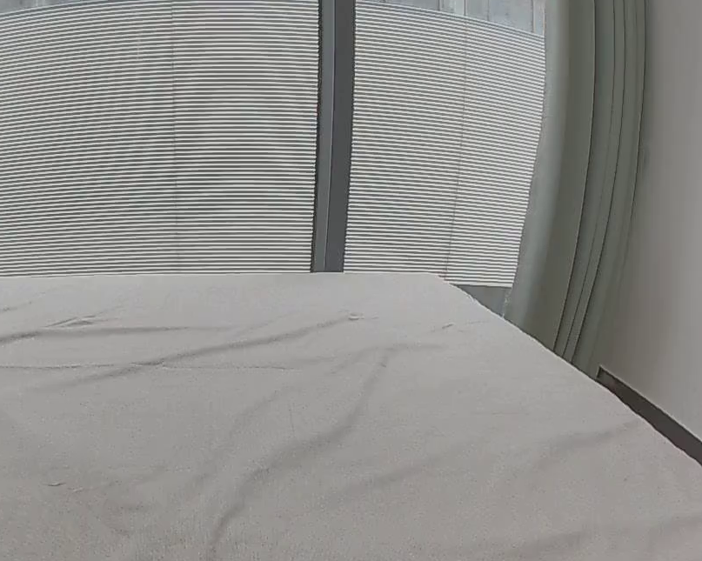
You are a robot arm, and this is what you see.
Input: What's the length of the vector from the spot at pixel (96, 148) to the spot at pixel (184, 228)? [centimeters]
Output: 39.5 centimeters
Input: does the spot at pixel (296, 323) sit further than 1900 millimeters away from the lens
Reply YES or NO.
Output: NO
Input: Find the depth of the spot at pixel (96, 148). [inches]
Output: 50.6 inches
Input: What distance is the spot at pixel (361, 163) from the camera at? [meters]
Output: 1.490 meters
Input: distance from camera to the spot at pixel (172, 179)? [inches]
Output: 54.9 inches
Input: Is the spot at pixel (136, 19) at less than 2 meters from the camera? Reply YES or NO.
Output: YES
